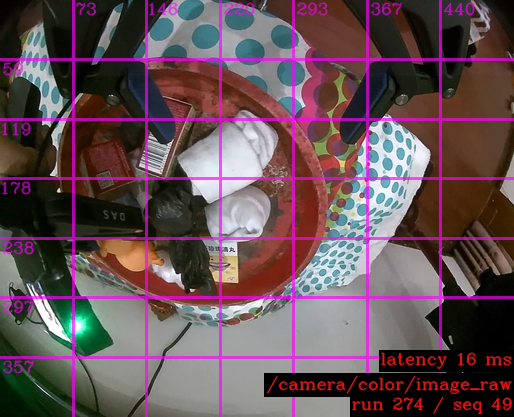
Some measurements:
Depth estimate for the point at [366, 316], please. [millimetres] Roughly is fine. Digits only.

501

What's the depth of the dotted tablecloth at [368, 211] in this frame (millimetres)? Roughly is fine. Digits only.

342

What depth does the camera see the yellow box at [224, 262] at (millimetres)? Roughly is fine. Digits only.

222

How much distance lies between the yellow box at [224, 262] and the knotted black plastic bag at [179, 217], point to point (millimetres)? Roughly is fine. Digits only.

102

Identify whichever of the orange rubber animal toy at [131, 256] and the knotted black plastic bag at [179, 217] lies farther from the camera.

orange rubber animal toy

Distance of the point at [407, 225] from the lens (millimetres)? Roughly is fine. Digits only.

778

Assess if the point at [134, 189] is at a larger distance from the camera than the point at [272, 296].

no

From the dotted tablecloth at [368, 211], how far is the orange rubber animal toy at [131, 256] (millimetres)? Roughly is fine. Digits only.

390

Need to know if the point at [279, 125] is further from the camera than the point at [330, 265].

no

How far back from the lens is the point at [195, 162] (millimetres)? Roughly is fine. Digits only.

131

